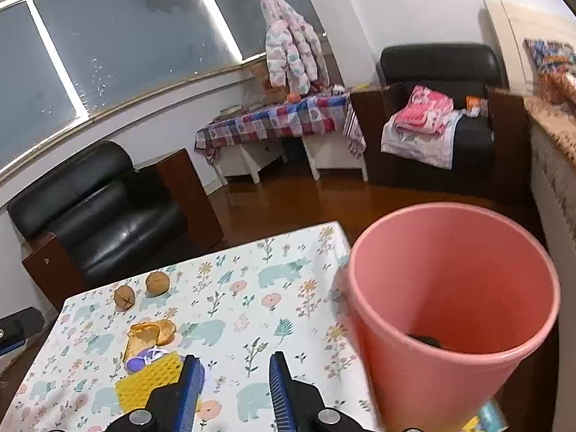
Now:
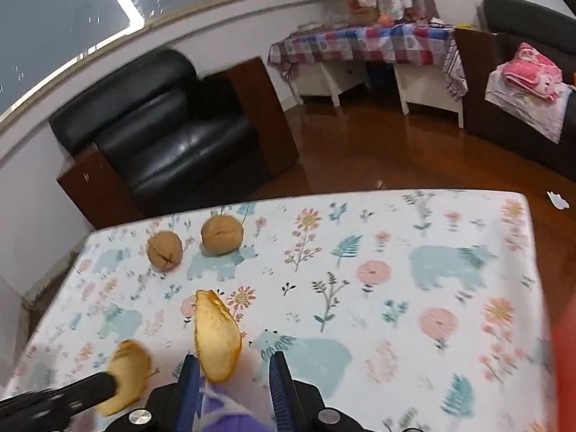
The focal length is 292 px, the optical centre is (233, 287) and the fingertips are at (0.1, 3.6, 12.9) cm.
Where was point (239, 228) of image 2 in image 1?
[167, 278]
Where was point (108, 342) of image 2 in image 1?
[93, 355]
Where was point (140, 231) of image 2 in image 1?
[105, 291]
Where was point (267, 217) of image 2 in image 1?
[182, 270]
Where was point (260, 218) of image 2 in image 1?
[178, 272]
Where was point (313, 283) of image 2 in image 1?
[208, 298]
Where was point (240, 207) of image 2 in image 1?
[167, 268]
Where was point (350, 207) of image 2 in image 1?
[227, 256]
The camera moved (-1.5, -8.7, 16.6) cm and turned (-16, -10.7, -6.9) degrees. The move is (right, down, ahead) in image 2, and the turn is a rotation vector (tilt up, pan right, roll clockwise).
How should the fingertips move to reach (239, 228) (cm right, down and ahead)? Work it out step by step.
Match in image 1: (167, 278)
Lens distortion: small
Corrected for the turn = (167, 278) rotated by (16, 10.7, 6.9) degrees = (228, 190)
Parallax in y = 190 - 228 = -38 px
Pixels from centre = 190 - 287 = -97 px
Depth = (focal length * move down - pixels from centre * move ahead) / parallax = (292 * (-8.7) - (-97) * 16.6) / (-38) = (-2540.4 - (-1610.2)) / (-38) = -930.2 / (-38) = 24.5 cm
Right of the camera = (x - centre x) * depth / focal length = (239 - 233) * 24.5 / 292 = 0.5 cm
Down from the camera = (y - centre y) * depth / focal length = (228 - 287) * 24.5 / 292 = -5.0 cm
From the fingertips = (right, down, depth) - fingertips = (0.5, -5.0, 24.5) - (0.1, 3.6, 12.9) = (0.4, -8.6, 11.6) cm
Between the fingers? no
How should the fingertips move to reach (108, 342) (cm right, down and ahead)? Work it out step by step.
Match in image 1: (93, 355)
Lens distortion: significant, but it mostly cancels in the depth
Corrected for the turn = (93, 355) rotated by (16, 10.7, 6.9) degrees = (155, 258)
Parallax in y = 258 - 342 = -84 px
Pixels from centre = 258 - 287 = -29 px
Depth = (focal length * move down - pixels from centre * move ahead) / parallax = (292 * (-8.7) - (-29) * 16.6) / (-84) = (-2540.4 - (-481.4)) / (-84) = -2059 / (-84) = 24.5 cm
Right of the camera ≈ -11.4 cm
Down from the camera ≈ 5.1 cm
From the fingertips = (right, down, depth) - fingertips = (-11.4, 5.1, 24.5) - (0.1, 3.6, 12.9) = (-11.5, 1.5, 11.6) cm
Between the fingers? no
